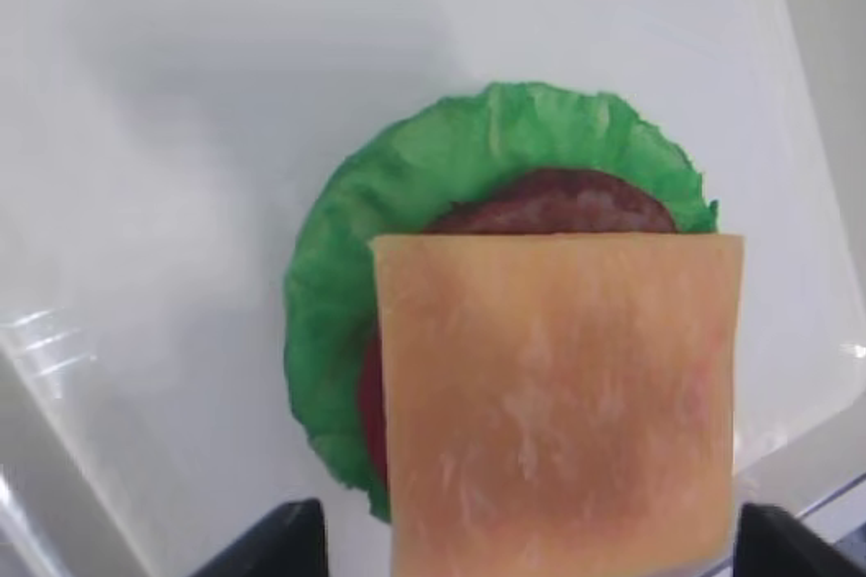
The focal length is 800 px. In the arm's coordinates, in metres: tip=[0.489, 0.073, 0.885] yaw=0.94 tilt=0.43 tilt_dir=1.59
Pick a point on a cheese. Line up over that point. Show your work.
Cheese: pixel (560, 364)
Spot straight below the gripper: (443, 454)
Gap right in the picture ≈ 0.026 m
Gap up in the picture ≈ 0.018 m
Picture right, in the arm's axes = (cos(yaw), sin(yaw)) = (cos(0.94), sin(0.94)) = (0.590, 0.808)
Picture up, in the arm's axes = (-sin(yaw), cos(yaw)) = (-0.808, 0.590)
Move = gap right × picture right + gap up × picture up = 0.026 × (0.590, 0.808) + 0.018 × (-0.808, 0.590) = (0.001, 0.032) m
Goal = tip + move = (0.489, 0.073) + (0.001, 0.032) = (0.490, 0.105) m
Distance to move = √(0.001² + 0.032²) = 0.032 m
Already lined up (within 0.02 m)? 0.032 ≥ 0.02, so no
